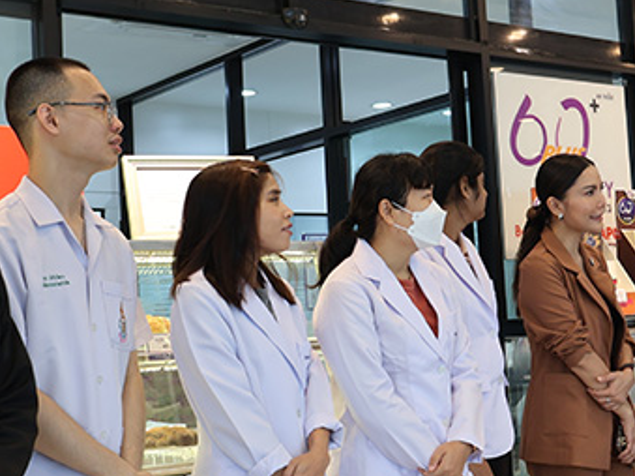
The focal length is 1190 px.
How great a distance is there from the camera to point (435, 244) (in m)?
3.41

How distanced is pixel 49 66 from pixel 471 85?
326 centimetres

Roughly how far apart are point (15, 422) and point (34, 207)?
0.58m

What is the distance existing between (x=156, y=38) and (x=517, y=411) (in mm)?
3656

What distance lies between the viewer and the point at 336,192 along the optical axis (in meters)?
6.59

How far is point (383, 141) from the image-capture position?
20.2 feet

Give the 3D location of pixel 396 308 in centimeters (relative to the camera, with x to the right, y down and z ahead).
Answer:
(21, 19, 319)

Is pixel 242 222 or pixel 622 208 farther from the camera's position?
pixel 622 208

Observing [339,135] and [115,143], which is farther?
[339,135]

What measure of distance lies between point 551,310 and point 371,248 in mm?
778

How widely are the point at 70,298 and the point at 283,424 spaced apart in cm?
60

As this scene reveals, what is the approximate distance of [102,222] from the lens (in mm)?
2824

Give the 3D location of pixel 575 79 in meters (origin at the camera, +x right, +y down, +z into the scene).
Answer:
(1.32, -0.81, 5.97)

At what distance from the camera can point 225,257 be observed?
9.57 feet

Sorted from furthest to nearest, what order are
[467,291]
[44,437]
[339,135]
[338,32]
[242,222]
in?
[339,135] > [338,32] > [467,291] > [242,222] > [44,437]

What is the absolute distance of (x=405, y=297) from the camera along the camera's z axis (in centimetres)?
322

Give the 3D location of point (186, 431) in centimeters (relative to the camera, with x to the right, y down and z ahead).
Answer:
(-39, 59, 371)

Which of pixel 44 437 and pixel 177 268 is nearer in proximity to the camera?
pixel 44 437

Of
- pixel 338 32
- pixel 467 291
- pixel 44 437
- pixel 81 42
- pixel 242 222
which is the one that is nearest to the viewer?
pixel 44 437

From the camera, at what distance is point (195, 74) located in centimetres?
785

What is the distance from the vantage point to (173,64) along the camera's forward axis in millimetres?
7841

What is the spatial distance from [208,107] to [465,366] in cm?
492

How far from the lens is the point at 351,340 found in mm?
3139
